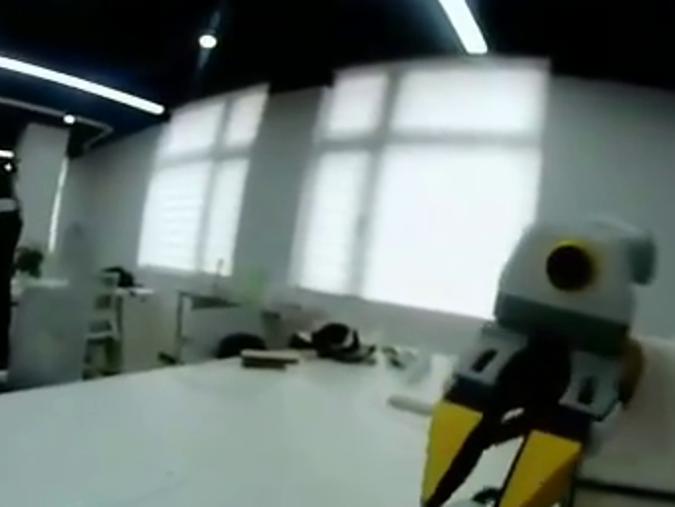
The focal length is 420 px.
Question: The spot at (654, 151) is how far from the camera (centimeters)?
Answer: 193.2 cm.

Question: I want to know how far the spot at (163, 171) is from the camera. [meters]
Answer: 4.208 m.

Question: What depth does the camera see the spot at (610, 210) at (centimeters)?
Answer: 204.9 cm.

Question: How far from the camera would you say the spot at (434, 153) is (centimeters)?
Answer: 268.2 cm.

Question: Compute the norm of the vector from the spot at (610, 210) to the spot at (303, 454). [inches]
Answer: 85.9 in.

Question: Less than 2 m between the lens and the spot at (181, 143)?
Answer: No.

